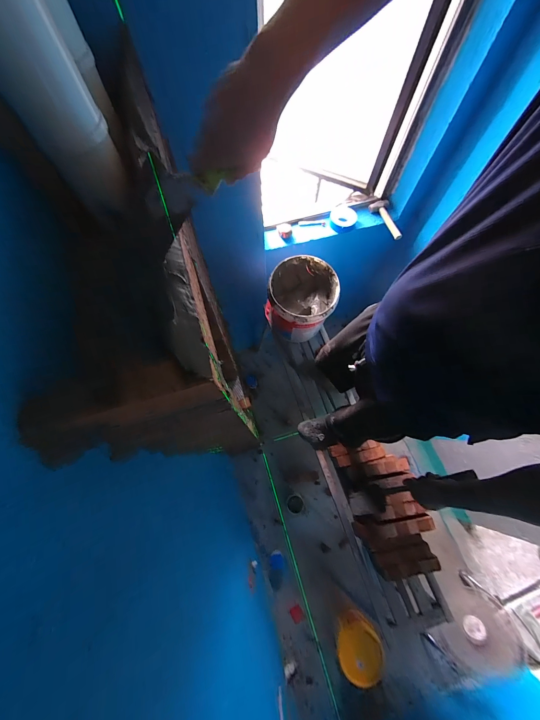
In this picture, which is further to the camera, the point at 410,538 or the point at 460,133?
the point at 460,133

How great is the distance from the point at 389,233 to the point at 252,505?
6.303 ft

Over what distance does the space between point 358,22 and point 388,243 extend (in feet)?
4.163

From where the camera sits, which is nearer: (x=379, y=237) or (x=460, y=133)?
(x=460, y=133)

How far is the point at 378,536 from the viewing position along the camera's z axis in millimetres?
1002

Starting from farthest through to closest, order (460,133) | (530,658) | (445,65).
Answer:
(530,658)
(460,133)
(445,65)

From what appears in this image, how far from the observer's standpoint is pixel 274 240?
1337 mm

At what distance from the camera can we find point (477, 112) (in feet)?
3.333

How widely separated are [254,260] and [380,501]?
1.194 m

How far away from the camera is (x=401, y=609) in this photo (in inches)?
40.63

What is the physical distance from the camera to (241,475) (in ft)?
6.769

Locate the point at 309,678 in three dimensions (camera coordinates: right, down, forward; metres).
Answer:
(0.223, 1.816, 1.528)

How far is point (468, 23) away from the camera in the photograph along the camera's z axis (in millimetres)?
851

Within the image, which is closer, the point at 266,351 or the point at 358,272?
the point at 358,272

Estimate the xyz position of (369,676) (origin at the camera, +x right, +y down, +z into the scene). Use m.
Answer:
(0.462, 1.478, 1.251)

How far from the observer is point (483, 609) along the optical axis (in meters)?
1.425

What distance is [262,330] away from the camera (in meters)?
1.681

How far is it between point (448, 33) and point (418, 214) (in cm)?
58.7

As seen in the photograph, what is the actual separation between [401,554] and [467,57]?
1.756 meters

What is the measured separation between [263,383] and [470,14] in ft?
6.475

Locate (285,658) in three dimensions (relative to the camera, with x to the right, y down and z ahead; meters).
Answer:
(0.086, 1.647, 1.479)

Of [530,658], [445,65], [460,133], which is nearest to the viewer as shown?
[445,65]

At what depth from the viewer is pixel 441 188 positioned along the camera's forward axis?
1245mm
